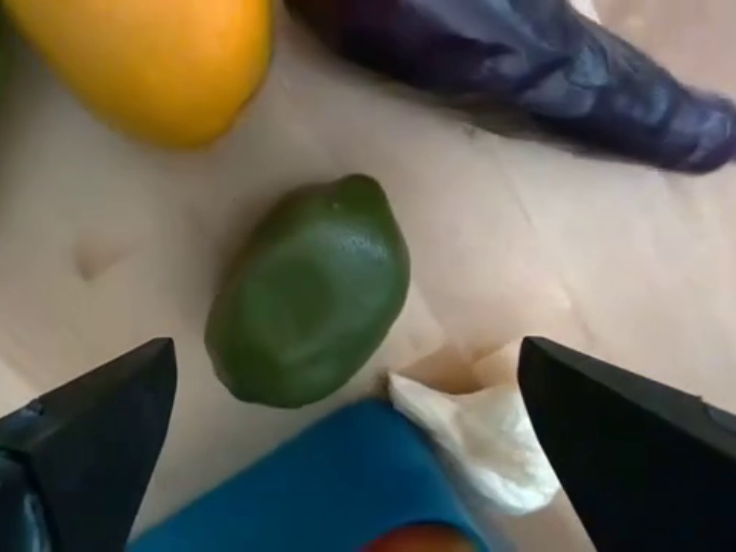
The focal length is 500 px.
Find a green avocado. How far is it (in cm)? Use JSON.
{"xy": [313, 292], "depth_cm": 13.7}
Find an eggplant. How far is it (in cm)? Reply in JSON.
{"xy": [522, 54], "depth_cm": 12.2}
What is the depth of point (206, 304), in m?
0.183
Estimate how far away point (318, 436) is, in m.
0.200
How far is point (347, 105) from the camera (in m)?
0.161
